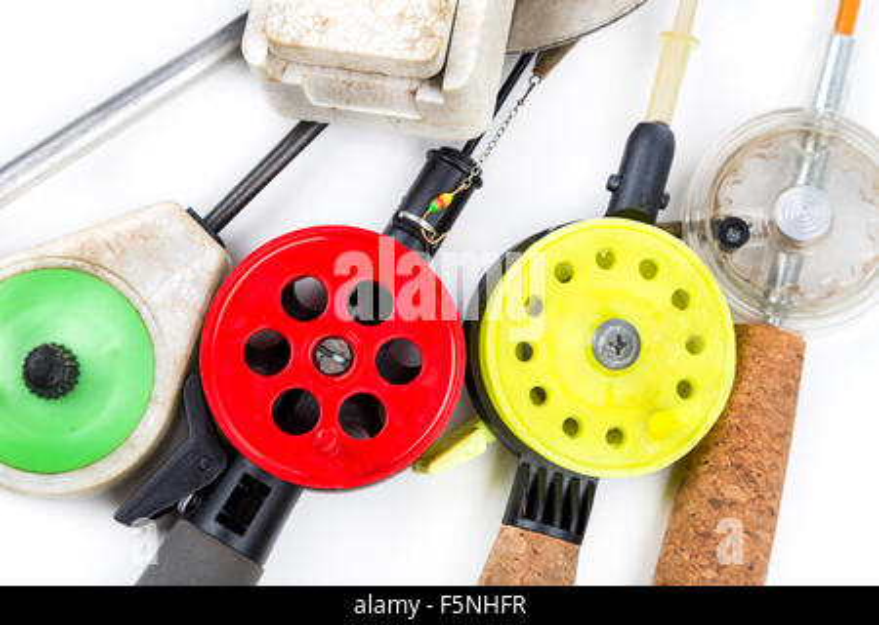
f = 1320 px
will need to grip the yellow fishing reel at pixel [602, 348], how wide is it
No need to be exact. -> 63 mm
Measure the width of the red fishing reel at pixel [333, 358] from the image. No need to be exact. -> 63 mm
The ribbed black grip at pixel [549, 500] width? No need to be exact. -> 20 mm
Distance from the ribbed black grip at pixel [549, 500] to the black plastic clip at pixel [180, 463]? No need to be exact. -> 91 mm
